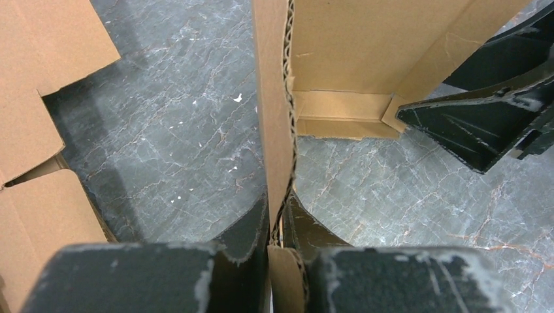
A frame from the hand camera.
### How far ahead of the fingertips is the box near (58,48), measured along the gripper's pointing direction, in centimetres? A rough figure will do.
Around 15 centimetres to go.

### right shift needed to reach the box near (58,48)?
no

